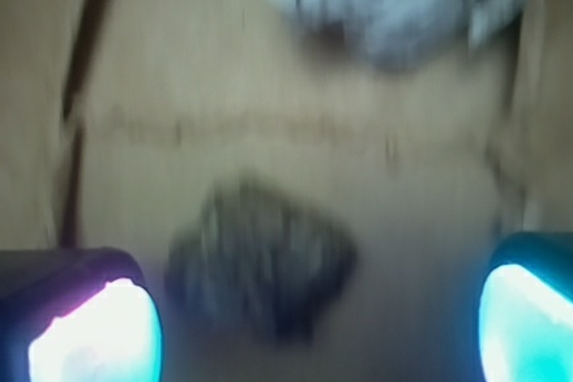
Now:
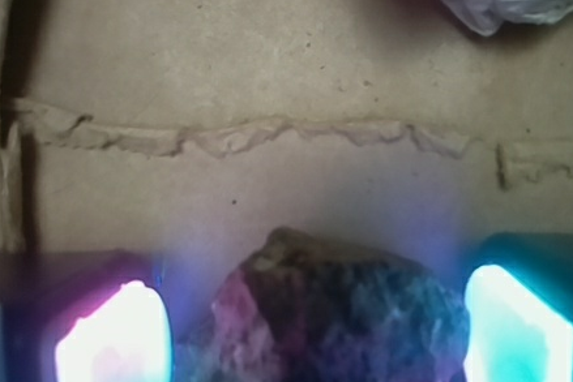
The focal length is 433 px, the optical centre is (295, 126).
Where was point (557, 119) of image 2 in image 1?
[429, 126]
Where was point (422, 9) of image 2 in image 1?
[339, 49]
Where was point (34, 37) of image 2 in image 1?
[87, 58]
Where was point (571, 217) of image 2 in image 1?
[435, 193]
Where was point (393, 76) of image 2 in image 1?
[318, 93]
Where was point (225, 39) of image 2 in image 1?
[209, 65]
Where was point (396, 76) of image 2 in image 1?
[319, 93]
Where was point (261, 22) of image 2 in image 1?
[233, 54]
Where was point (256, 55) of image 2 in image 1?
[229, 76]
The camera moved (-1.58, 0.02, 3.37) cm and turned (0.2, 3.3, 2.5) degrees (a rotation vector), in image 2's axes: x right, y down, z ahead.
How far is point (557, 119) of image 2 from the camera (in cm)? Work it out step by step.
Same point in image 1: (429, 126)
Lens distortion: too large to triangulate
Depth ≈ 6.5 cm
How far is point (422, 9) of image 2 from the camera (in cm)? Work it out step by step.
Same point in image 1: (339, 49)
Lens distortion: small
Without the rotation = (339, 49) rotated by (-0.2, -3.3, -2.5) degrees = (311, 50)
Shift in x = 311 - 422 = -111 px
Pixels from centre = 311 - 295 = 16 px
Depth = (focal length · move right - pixels from centre · move ahead) / shift = (433 · (-1.58) - 16 · 3.37) / (-111) = (-684.14 - 53.92) / (-111) = -738.06 / (-111) = 6.6 cm
